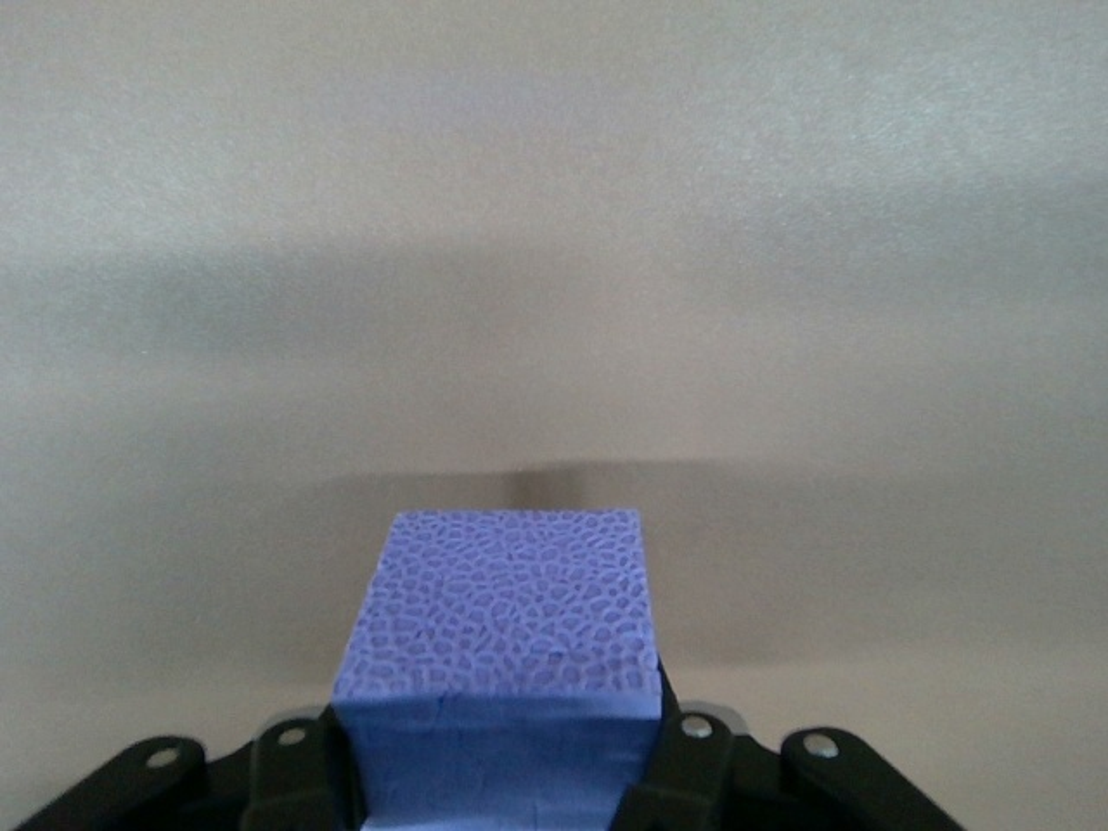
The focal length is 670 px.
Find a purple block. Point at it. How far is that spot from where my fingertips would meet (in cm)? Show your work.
Where the fingertips would meet: at (513, 662), depth ≈ 16.4 cm
Purple block: at (497, 696), depth ≈ 11.3 cm
Forward = object depth − fingertip depth = 11.3 − 16.4 = -5.1 cm
Right of the fingertips ≈ 0.1 cm
Down from the fingertips ≈ -1.3 cm
Distance = √(forward² + right² + down²) = √((-5.1)² + 0.1² + (-1.3)²) = 5.3 cm
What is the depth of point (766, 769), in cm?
10.9
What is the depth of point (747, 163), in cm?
18.4
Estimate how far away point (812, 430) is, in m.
0.204
